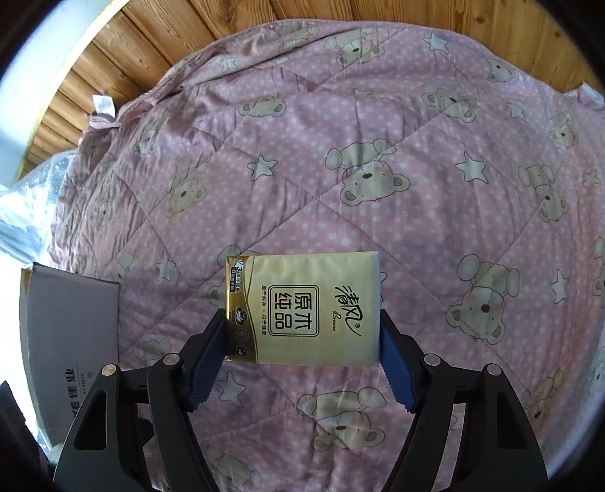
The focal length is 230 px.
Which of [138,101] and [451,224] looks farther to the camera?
[138,101]

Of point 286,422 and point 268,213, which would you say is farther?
point 268,213

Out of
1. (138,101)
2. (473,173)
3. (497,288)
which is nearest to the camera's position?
(497,288)

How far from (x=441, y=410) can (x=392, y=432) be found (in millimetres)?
101

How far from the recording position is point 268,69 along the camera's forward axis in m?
0.21

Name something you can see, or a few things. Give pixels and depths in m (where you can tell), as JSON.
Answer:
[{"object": "box", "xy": [72, 321]}, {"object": "quilt", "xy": [340, 170], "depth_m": 0.168}, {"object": "yellow tissue pack", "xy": [306, 306], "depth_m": 0.097}, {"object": "white tag", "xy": [103, 104]}]

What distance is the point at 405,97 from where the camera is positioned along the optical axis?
163mm

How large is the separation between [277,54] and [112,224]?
30.8cm

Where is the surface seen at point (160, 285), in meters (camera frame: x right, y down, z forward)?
(-0.134, 0.033, 0.193)

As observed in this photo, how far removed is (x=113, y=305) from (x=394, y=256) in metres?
0.29

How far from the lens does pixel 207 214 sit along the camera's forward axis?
0.643ft

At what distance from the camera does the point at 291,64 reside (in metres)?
0.20

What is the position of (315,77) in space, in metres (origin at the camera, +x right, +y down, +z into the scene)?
(0.016, -0.174, 0.187)

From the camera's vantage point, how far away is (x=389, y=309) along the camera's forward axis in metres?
0.14

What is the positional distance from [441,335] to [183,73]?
40.8 cm

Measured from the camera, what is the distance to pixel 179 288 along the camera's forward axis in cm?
18.5

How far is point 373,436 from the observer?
11.4cm

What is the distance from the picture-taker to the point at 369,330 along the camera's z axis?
94 millimetres
